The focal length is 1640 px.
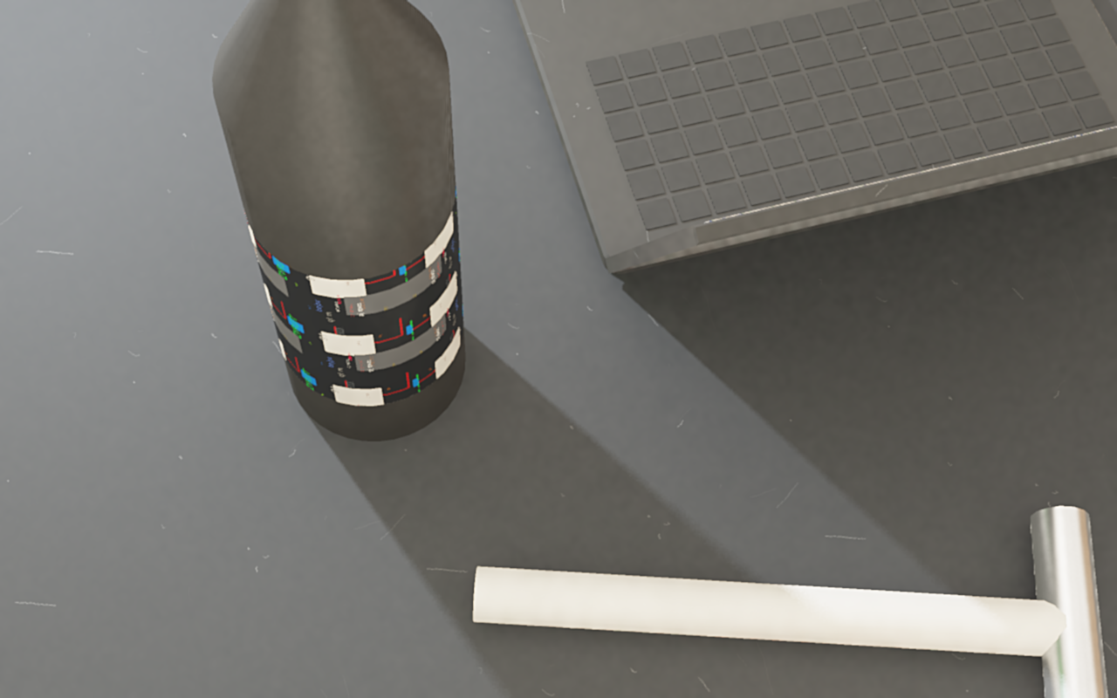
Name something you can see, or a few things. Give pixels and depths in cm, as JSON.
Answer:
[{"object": "laptop", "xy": [809, 109], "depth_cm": 88.0}]

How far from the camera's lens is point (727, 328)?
32.73 inches

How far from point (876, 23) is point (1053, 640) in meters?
0.36

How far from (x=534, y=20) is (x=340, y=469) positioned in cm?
28.1

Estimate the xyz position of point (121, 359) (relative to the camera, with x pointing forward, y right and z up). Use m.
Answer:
(0.815, -0.217, -0.005)

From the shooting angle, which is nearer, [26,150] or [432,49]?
[432,49]

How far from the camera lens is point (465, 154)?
2.877ft

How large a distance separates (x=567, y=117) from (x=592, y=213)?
61mm

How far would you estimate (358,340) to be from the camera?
2.315 feet

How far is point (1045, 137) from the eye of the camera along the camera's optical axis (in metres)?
0.88

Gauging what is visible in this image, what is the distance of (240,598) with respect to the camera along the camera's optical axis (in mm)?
759

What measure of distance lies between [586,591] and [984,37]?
0.40m

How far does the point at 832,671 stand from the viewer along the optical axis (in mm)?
749

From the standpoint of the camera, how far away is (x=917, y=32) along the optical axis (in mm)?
906

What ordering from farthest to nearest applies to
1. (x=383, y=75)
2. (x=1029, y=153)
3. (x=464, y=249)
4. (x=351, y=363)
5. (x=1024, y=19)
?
1. (x=1024, y=19)
2. (x=464, y=249)
3. (x=351, y=363)
4. (x=1029, y=153)
5. (x=383, y=75)

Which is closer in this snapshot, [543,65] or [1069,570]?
[1069,570]

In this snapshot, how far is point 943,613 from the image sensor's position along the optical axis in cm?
73.6

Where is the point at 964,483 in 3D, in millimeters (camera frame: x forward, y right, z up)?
(794, 196, -65)
